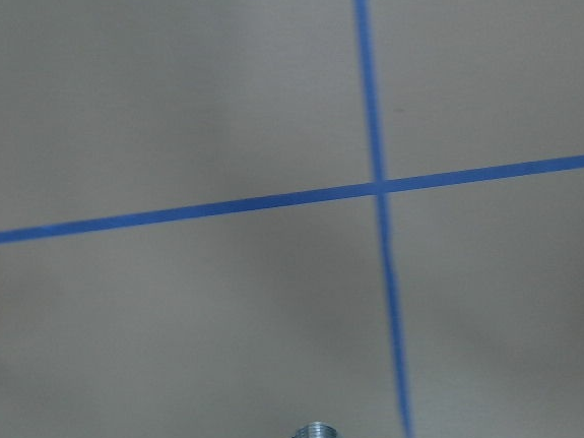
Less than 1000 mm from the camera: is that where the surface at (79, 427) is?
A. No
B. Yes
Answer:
B
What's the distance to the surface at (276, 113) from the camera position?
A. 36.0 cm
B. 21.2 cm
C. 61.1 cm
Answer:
A
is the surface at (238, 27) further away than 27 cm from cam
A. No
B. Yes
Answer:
B
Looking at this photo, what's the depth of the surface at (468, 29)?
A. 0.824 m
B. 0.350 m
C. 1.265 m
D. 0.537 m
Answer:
B
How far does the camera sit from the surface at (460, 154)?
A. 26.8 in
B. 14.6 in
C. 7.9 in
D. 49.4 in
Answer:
B
